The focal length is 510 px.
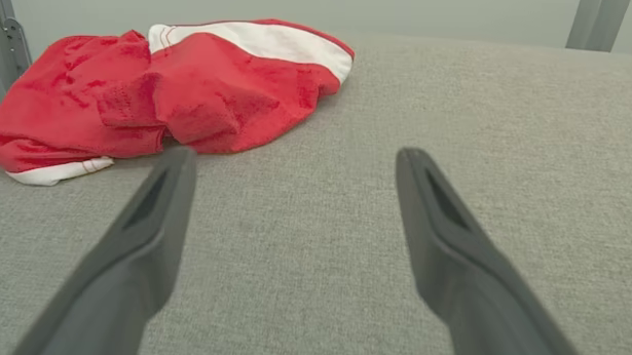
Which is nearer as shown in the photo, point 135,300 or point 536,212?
point 135,300

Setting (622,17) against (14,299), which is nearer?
(14,299)

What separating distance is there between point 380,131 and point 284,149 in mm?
71

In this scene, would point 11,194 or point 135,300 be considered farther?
point 11,194

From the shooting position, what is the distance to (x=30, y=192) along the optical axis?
0.30m

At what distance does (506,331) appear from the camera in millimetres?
72

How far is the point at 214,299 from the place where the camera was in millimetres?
246

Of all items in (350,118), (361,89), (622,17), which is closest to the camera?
(350,118)

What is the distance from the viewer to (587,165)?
33.2cm

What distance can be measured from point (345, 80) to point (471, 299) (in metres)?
0.35

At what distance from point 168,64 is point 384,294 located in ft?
0.62

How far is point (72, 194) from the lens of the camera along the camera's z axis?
11.74 inches

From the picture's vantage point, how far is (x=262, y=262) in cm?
26.2

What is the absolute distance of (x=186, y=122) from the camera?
0.952 feet

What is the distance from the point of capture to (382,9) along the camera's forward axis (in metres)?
0.81

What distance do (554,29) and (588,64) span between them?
37.4 centimetres

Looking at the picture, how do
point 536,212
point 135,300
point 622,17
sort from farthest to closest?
point 622,17
point 536,212
point 135,300

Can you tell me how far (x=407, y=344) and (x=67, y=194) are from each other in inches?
8.40

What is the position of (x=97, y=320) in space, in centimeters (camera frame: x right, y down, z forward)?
(-3.0, 1.9, 6.7)

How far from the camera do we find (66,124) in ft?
1.04

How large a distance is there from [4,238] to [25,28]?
773 millimetres

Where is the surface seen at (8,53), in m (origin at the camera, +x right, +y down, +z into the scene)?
(-0.557, -0.224, 0.849)

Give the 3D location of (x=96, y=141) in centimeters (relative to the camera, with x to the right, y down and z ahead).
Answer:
(-13.8, -2.3, 30.4)
